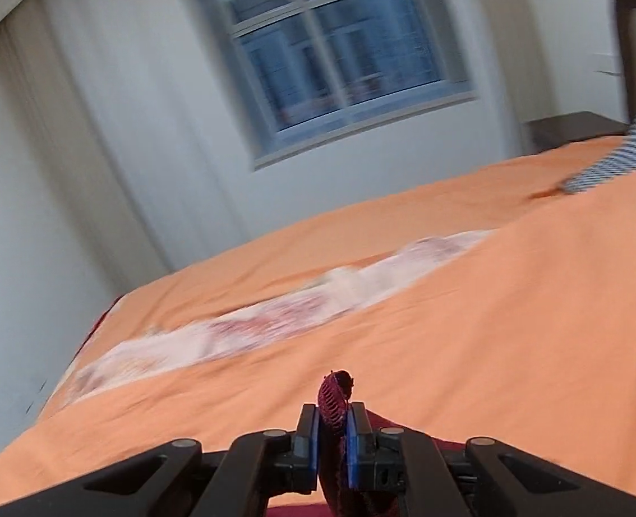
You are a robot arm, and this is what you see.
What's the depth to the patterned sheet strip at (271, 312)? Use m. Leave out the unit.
0.75
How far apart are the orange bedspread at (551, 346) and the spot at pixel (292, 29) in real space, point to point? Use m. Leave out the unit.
3.08
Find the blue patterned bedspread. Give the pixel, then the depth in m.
not in view
